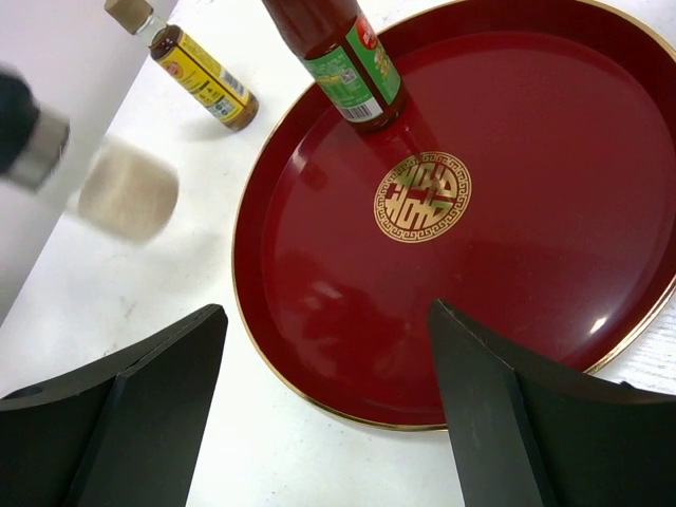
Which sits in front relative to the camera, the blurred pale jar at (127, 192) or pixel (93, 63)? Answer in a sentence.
Of the blurred pale jar at (127, 192) and pixel (93, 63), the camera is closer to the blurred pale jar at (127, 192).
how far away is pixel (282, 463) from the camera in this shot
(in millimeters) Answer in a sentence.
Looking through the camera, pixel (282, 463) is about 268 mm away.
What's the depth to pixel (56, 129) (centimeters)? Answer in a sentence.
Pixel (56, 129) sits 23.5 cm from the camera.
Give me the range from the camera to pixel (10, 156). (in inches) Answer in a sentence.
Relative to the camera, pixel (10, 156) sits at a depth of 8.7 in.
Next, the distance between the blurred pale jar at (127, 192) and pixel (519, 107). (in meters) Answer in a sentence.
Taking depth into account, the blurred pale jar at (127, 192) and pixel (519, 107) are 0.267 m apart.
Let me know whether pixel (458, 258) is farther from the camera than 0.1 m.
yes
